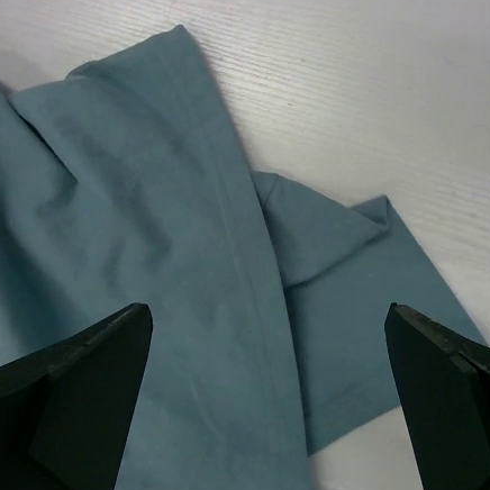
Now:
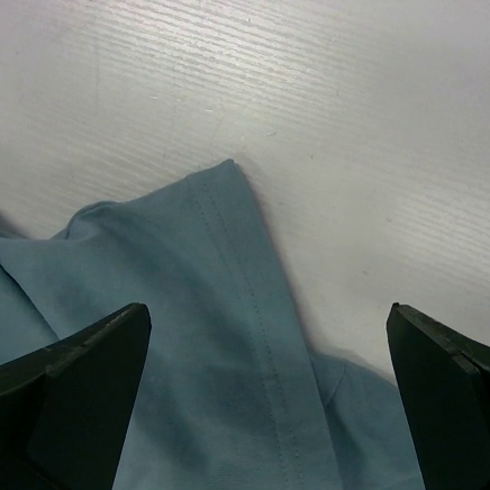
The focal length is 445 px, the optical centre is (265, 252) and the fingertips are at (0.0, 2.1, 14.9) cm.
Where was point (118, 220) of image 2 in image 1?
[100, 72]
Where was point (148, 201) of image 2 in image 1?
[122, 57]
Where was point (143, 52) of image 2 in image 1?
out of view
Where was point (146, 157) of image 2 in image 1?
[110, 19]
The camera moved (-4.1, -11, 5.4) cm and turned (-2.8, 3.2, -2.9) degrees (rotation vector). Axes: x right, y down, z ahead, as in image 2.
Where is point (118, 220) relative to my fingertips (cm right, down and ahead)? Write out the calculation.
In image 1: (100, 72)
Lens distortion: small
Corrected for the turn = (100, 72) rotated by (2.8, -3.2, 2.9) degrees = (77, 33)
Parallax in y = 33 − 220 = -187 px
Pixels from centre = 33 − 252 = -219 px
Depth = (focal length × move down − pixels from centre × move ahead) / parallax = (445 × (-11) − (-219) × 5.4) / (-187) = (-4895 − (-1182.6)) / (-187) = -3712.4 / (-187) = 19.9 cm
Right of the camera = (x − centre x) × depth / focal length = (118 − 265) × 19.9 / 445 = -6.6 cm
Down from the camera = (y − centre y) × depth / focal length = (220 − 252) × 19.9 / 445 = -1.4 cm
From the fingertips = (right, down, depth) − fingertips = (-6.6, -1.4, 19.9) − (0.0, 2.1, 14.9) = (-6.6, -3.5, 5.0) cm
Between the fingers? no
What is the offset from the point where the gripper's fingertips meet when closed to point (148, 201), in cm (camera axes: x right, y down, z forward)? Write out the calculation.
In image 1: (122, 57)
Lens distortion: small
Corrected for the turn = (122, 57) rotated by (2.8, -3.2, 2.9) degrees = (101, 18)
Parallax in y = 18 − 201 = -183 px
Pixels from centre = 18 − 252 = -234 px
Depth = (focal length × move down − pixels from centre × move ahead) / parallax = (445 × (-11) − (-234) × 5.4) / (-183) = (-4895 − (-1263.6)) / (-183) = -3631.4 / (-183) = 19.8 cm
Right of the camera = (x − centre x) × depth / focal length = (148 − 265) × 19.8 / 445 = -5.2 cm
Down from the camera = (y − centre y) × depth / focal length = (201 − 252) × 19.8 / 445 = -2.3 cm
From the fingertips = (right, down, depth) − fingertips = (-5.2, -2.3, 19.8) − (0.0, 2.1, 14.9) = (-5.2, -4.4, 4.9) cm
Between the fingers? no
